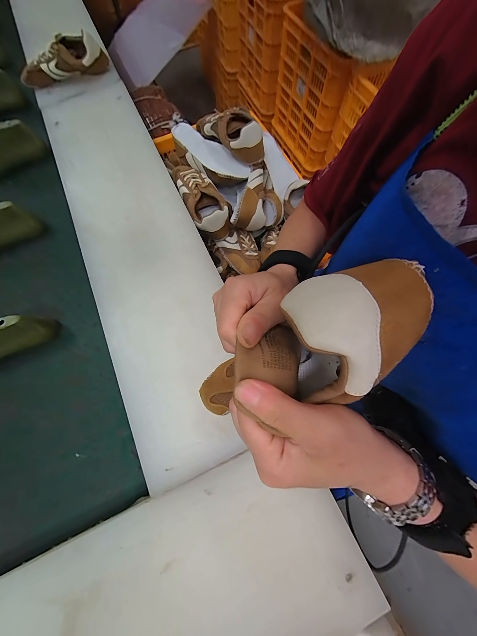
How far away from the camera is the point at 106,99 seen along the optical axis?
635 mm

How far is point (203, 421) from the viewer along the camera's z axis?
0.37 m

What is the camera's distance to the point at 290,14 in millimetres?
866

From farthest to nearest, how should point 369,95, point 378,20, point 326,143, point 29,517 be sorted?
point 326,143 → point 369,95 → point 378,20 → point 29,517

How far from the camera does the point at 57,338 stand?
0.47m

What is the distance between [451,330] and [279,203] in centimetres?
54.7

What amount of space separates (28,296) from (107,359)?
0.27m

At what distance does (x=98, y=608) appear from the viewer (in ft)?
1.00

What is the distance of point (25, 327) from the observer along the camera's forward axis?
0.42m

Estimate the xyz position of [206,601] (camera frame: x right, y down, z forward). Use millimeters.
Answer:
(-43, 379, 303)

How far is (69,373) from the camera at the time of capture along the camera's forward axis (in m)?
0.45

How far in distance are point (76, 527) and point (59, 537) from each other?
0.089 ft

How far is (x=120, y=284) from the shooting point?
0.45 m

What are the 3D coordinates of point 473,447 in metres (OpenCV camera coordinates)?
(0.151, 0.083, 0.145)

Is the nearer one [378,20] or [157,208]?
[157,208]

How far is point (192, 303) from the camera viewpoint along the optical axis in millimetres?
422

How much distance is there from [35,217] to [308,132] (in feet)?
3.56

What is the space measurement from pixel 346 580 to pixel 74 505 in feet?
1.41

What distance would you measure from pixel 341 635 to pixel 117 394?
1.521ft

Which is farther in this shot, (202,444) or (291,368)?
(202,444)

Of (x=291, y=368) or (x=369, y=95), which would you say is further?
(x=369, y=95)

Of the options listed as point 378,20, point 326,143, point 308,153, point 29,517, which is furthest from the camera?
point 308,153

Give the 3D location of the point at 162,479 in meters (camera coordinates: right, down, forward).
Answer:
(-0.116, 0.247, 0.347)
